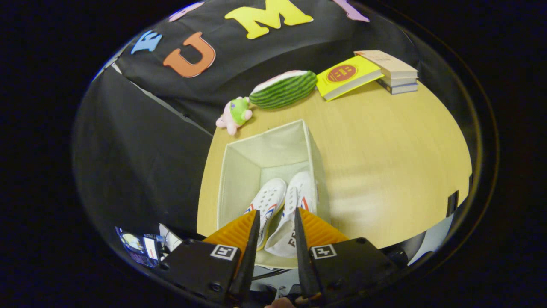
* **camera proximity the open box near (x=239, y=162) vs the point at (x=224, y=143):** open box near (x=239, y=162)
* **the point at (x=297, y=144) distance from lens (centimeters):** 32.3
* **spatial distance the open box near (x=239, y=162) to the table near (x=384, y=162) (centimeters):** 38.6
